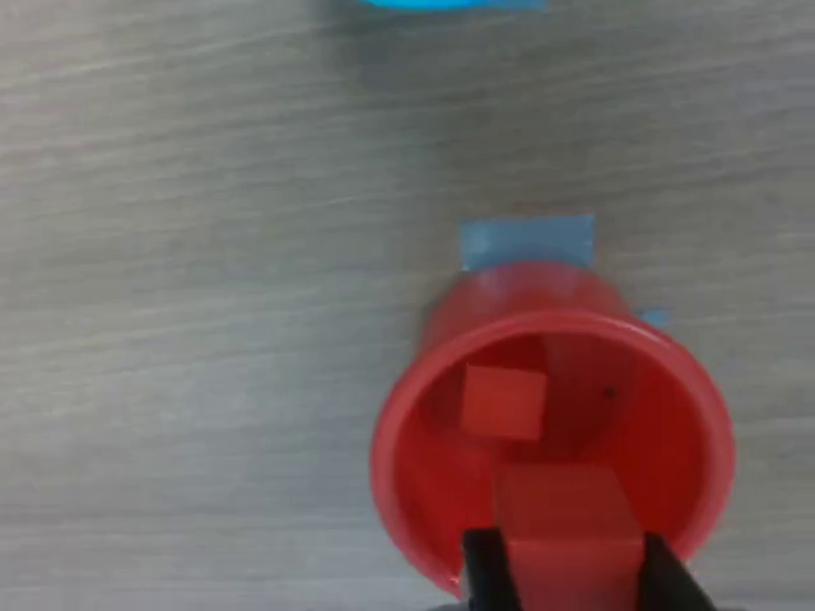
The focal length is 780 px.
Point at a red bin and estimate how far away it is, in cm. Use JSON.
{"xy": [536, 368], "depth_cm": 25.1}
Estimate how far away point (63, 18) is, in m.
0.246
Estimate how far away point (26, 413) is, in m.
0.297
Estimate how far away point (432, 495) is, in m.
0.241
